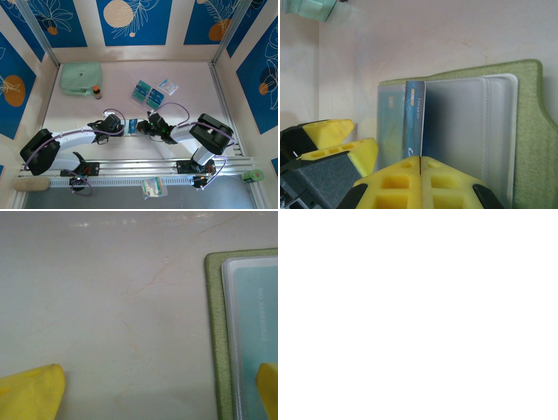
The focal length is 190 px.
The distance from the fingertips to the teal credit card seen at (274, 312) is 6.7 cm.
